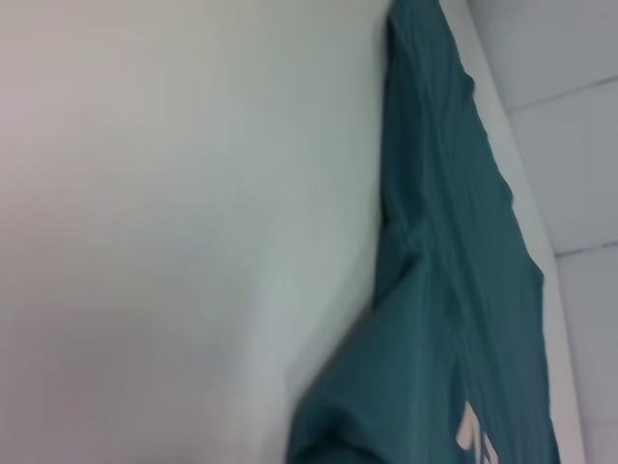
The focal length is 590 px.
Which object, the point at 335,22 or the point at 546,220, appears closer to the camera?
the point at 335,22

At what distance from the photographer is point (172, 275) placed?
0.174 meters

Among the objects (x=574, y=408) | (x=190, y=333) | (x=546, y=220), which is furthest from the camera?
(x=546, y=220)

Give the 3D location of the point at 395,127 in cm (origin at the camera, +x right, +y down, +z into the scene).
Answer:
(6.1, -7.2, 39.0)

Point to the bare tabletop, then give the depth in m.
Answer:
(173, 212), 0.180 m

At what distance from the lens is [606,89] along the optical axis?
39.60 inches

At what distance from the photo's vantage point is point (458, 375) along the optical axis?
38.8cm

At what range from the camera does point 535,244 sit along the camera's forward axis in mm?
1018

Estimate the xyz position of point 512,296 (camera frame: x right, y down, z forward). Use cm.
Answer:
(24.0, 6.9, 67.8)

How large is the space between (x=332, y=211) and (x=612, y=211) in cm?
106.4

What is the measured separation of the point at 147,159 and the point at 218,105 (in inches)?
2.01

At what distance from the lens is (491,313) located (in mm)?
551

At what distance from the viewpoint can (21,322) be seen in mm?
128

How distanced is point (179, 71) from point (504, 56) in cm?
91.5

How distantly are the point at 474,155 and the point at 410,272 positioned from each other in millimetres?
383

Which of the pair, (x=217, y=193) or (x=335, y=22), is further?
(x=335, y=22)

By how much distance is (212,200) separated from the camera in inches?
7.89

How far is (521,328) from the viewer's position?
2.257 feet
